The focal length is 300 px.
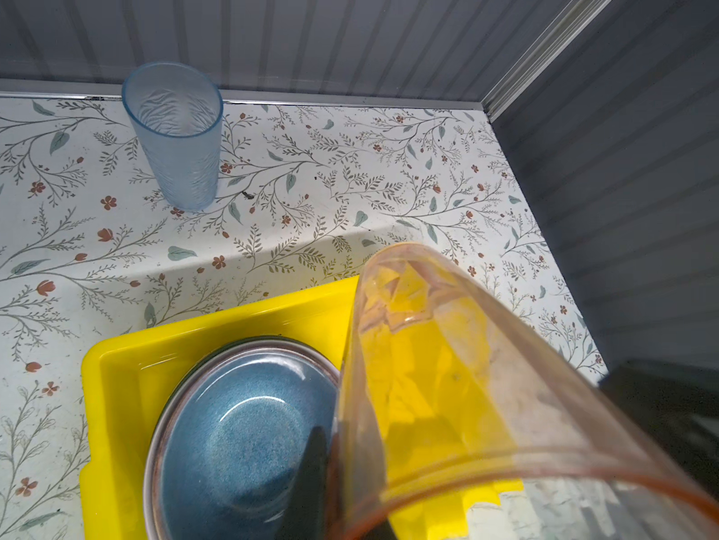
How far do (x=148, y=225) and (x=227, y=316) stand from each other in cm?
18.7

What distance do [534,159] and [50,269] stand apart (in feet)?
2.76

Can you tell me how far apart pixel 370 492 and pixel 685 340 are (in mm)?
701

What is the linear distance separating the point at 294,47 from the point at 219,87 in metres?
0.13

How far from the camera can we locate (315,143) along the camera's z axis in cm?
48.6

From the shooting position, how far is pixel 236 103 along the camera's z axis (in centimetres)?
45.2

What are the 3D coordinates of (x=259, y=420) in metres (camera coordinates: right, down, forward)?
(-0.088, 0.122, 0.256)

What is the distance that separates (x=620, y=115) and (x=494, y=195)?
0.22 m

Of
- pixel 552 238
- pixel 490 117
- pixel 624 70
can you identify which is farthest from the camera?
pixel 490 117

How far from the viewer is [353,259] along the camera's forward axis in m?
0.45

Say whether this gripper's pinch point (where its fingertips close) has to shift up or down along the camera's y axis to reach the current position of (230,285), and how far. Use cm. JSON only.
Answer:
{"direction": "up", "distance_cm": 3.4}

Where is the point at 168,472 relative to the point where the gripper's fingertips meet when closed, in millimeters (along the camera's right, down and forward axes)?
(-110, 67, 86)

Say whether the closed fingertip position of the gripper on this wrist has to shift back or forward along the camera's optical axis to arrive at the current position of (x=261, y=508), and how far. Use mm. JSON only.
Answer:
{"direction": "forward", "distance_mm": 138}

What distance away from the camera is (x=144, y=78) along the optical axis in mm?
264

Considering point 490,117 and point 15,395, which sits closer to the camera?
point 15,395

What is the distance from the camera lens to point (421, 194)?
0.54 meters

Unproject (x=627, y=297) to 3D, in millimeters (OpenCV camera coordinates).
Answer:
(479, 46, 594)

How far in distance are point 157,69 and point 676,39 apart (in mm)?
709

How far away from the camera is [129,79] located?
0.25m

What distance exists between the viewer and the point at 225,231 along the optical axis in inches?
15.03

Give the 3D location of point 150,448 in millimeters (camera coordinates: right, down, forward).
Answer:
(-131, 105, 178)

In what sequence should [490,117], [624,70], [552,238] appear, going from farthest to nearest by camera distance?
[490,117], [552,238], [624,70]

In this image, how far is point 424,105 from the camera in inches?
25.22

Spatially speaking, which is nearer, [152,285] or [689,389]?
[689,389]

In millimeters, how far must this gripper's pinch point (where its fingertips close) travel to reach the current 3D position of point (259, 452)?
194

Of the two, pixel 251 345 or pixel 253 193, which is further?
pixel 253 193

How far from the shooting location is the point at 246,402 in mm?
256
